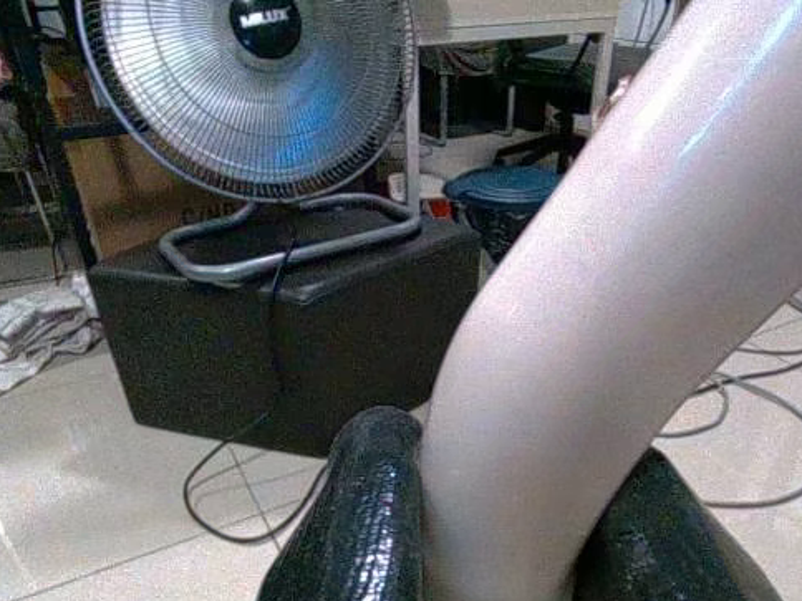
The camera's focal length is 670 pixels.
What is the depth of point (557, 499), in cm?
6.6
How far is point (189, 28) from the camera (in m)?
0.81
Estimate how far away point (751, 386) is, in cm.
118.5
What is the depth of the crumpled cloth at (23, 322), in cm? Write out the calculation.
True span ≈ 13.6 cm
Opposite edges: (11, 299), (45, 364)
Span in pixels = √((45 - 11)² + (364 - 299)²) = 73 px
Distance = focal length · true span / span in pixels = 670 · 13.6 / 73 = 124.8 cm
